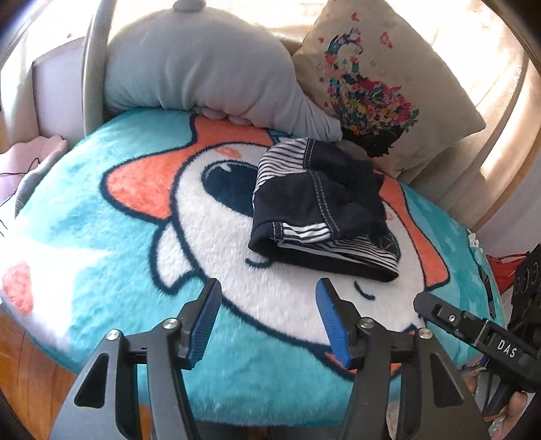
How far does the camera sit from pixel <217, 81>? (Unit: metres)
0.23
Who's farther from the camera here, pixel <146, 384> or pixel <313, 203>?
pixel <313, 203>
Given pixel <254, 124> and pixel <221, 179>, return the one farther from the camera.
pixel <254, 124>
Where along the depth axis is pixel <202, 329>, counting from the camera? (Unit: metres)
0.07
